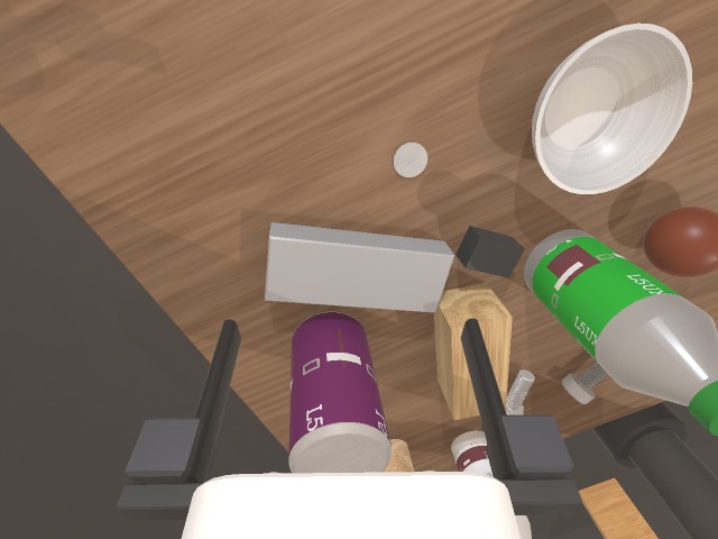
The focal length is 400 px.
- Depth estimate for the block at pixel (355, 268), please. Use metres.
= 0.291
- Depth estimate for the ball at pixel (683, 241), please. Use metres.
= 0.296
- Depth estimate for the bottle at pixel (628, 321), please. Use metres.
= 0.242
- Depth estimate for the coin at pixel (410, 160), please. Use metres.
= 0.282
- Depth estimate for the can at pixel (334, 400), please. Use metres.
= 0.253
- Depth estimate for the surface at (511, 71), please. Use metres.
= 0.263
